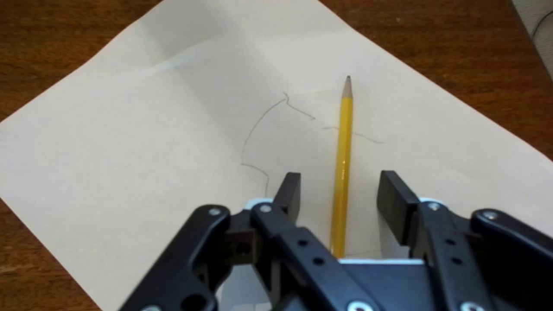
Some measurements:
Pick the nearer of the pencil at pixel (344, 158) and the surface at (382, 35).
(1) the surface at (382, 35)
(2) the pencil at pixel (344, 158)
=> 2
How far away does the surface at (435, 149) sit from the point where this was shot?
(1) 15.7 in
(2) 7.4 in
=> 2
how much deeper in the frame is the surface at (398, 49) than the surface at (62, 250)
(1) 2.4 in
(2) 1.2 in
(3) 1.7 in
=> 1
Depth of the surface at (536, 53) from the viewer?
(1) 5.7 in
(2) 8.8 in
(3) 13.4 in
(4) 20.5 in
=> 2
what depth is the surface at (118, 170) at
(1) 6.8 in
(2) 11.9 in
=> 1
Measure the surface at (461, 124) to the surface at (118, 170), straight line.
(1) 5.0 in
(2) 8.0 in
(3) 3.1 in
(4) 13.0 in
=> 2
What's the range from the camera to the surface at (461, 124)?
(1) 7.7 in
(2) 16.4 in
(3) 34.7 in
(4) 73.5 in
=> 1
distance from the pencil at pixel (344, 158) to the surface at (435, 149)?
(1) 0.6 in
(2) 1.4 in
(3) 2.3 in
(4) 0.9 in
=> 3
